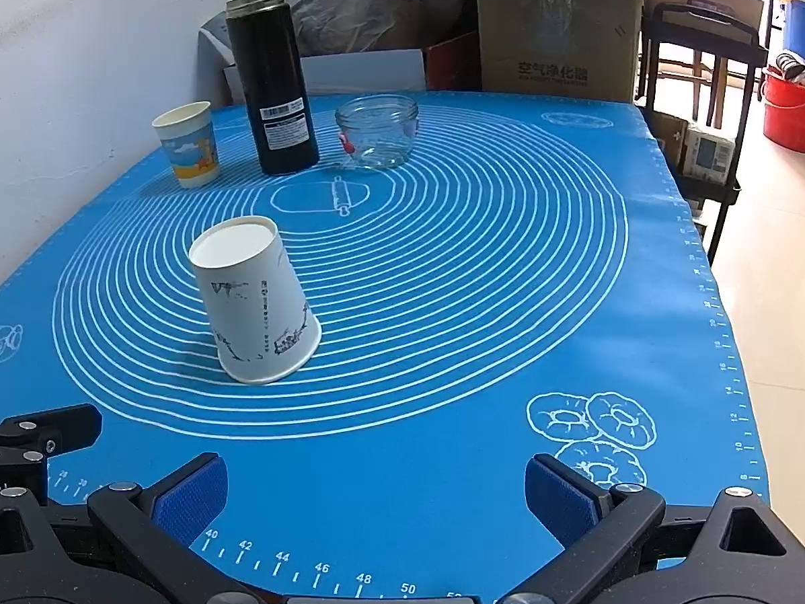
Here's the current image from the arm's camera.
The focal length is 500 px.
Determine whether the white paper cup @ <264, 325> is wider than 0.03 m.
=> yes
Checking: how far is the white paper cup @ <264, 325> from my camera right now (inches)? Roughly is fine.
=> approximately 11 in
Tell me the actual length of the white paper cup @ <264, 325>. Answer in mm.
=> approximately 97 mm
